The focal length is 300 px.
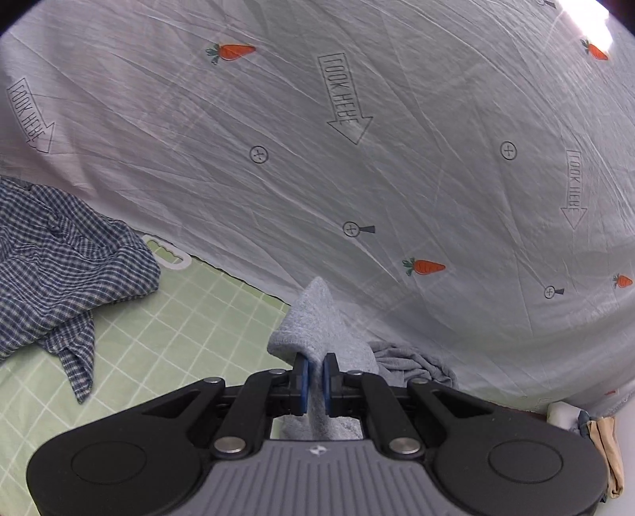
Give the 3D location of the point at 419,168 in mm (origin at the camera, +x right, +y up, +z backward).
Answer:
(149, 176, -388)

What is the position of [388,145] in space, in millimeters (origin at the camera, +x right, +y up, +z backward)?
(102, 206, -377)

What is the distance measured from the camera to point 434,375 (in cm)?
53.8

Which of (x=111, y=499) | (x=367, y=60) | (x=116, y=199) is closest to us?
(x=111, y=499)

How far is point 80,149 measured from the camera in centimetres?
31.8

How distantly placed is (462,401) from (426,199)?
393 mm

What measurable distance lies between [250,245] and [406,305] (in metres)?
0.295

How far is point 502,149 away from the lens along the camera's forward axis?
0.335m

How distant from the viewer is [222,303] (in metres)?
0.422

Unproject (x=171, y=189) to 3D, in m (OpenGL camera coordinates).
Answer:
(-0.233, 0.161, -0.416)

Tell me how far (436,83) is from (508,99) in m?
0.113

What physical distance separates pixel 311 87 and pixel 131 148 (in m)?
0.287

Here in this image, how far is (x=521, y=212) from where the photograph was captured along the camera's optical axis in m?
0.380

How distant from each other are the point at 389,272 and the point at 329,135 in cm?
24.6

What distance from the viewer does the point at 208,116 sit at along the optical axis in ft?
1.197

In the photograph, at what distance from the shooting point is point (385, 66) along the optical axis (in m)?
0.312

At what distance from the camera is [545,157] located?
0.320 meters

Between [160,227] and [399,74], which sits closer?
[399,74]

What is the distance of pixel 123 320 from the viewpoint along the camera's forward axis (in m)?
0.308

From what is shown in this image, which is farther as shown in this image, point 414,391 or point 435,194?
point 435,194

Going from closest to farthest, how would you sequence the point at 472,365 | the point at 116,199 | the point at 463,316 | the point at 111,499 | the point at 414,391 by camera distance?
the point at 111,499 < the point at 414,391 < the point at 116,199 < the point at 463,316 < the point at 472,365

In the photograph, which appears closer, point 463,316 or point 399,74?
point 399,74

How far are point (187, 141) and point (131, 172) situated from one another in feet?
0.348
